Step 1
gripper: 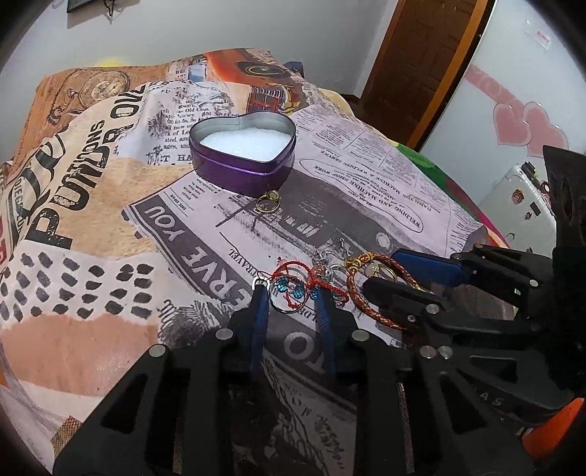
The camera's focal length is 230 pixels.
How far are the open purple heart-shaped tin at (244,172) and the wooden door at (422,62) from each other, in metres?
They're about 1.928 m apart.
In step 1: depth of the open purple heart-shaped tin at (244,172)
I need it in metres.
Approximately 0.160 m.
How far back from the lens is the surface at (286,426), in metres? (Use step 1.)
About 0.067 m.
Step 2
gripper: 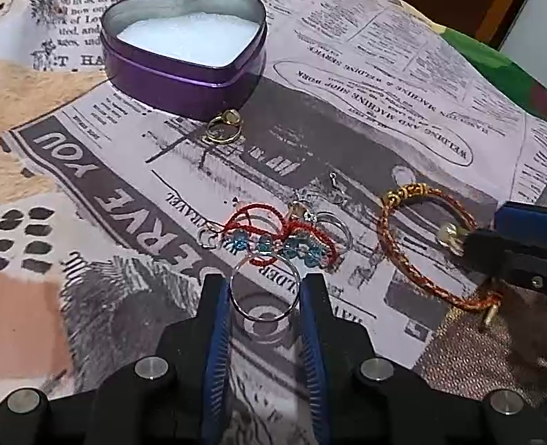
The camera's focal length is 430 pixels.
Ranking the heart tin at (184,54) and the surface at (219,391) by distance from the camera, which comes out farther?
The heart tin at (184,54) is further away.
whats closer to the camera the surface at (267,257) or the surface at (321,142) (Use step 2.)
The surface at (267,257), I think.
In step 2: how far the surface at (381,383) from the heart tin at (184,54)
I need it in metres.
I'd say 0.195 m.
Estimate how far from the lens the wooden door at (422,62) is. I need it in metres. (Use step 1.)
The wooden door at (422,62) sits about 1.142 m away.
